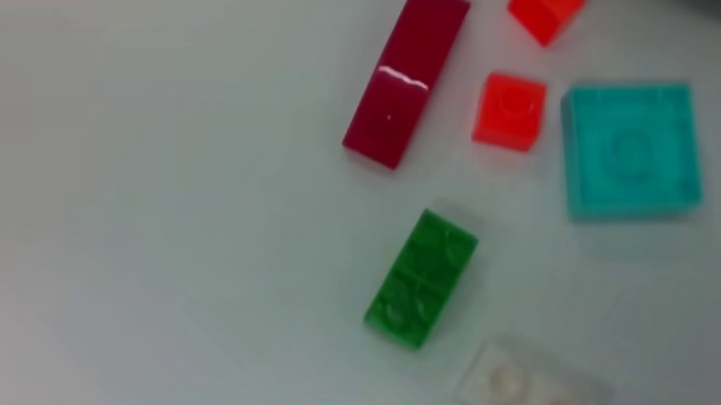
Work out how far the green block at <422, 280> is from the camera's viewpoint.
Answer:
It's about 21.5 cm away.
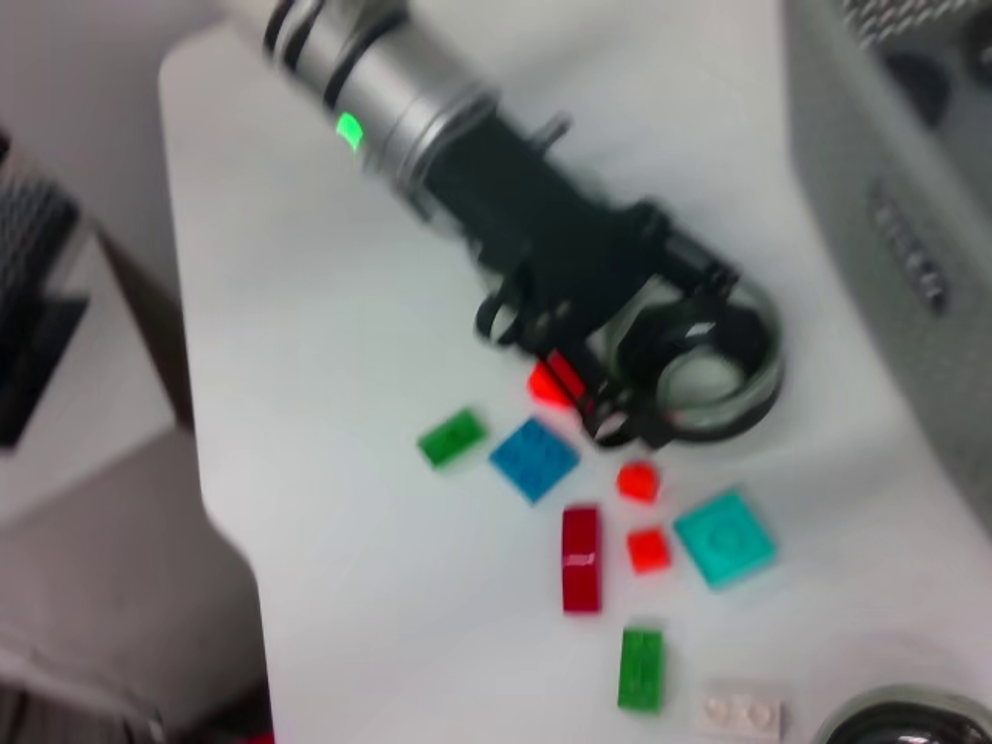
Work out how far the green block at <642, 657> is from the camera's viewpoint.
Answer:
It's about 38.5 cm away.
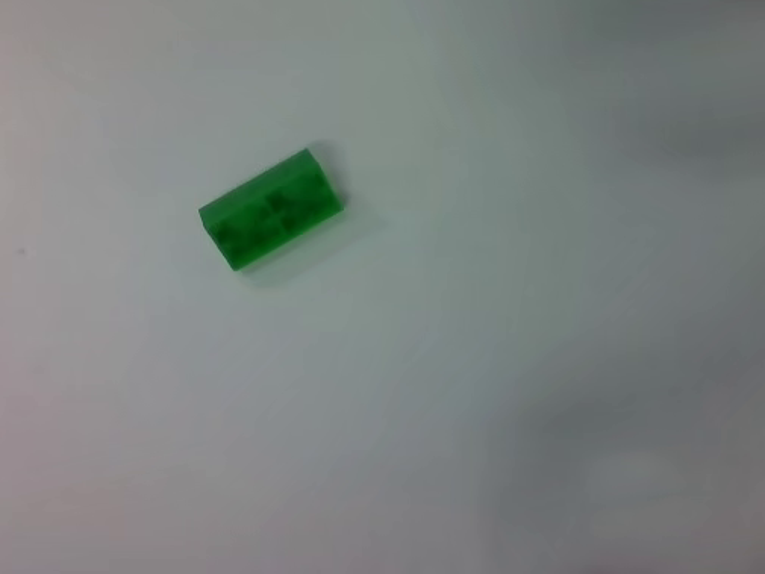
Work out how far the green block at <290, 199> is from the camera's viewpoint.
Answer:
It's about 22.1 cm away.
